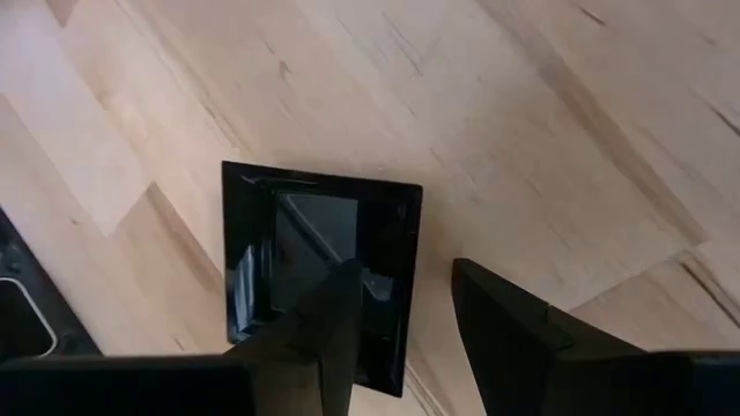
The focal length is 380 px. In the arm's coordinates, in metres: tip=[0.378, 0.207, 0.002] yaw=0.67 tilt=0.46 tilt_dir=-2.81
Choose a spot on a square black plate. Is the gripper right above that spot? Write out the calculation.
Square black plate: at (312, 260)
Where the gripper would land: (413, 272)
Error right in the picture ≈ -0.029 m
Error up in the picture ≈ 0.002 m
Picture right, in the arm's axes = (cos(yaw), sin(yaw)) = (cos(0.67), sin(0.67)) = (0.784, 0.621)
Picture up, in the arm's axes = (-sin(yaw), cos(yaw)) = (-0.621, 0.784)
Move = error right × picture right + error up × picture up = -0.029 × (0.784, 0.621) + 0.002 × (-0.621, 0.784) = (-0.024, -0.016) m
Goal = tip + move = (0.378, 0.207) + (-0.024, -0.016) = (0.354, 0.191) m
Distance to move = √((-0.024)² + (-0.016)²) = 0.029 m
Lined up (within 0.02 m)? 0.029 ≥ 0.02, so no
